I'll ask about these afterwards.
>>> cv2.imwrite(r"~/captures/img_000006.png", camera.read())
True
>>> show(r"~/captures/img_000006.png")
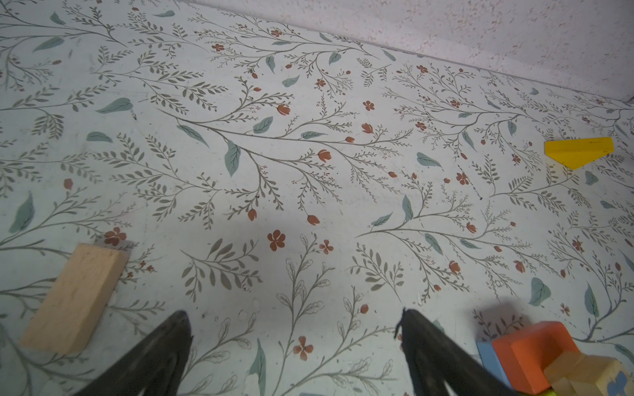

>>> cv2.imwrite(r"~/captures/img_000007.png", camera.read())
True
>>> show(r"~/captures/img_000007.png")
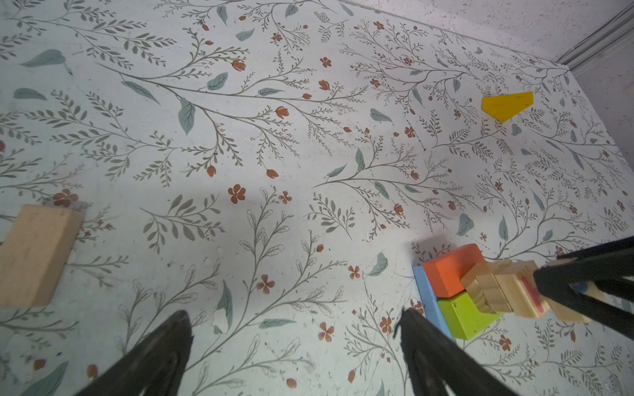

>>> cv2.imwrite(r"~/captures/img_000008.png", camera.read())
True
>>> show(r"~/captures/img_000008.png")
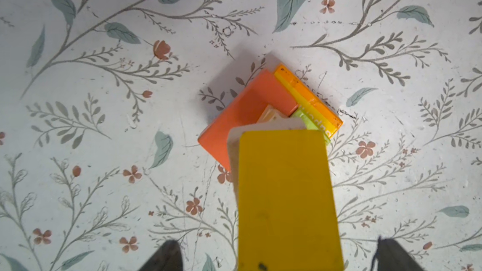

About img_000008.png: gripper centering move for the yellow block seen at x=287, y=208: 2 millimetres right / 21 millimetres up
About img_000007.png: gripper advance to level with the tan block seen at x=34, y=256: 53 millimetres
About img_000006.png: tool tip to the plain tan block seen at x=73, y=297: 152 millimetres
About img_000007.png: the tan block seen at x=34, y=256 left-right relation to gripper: left
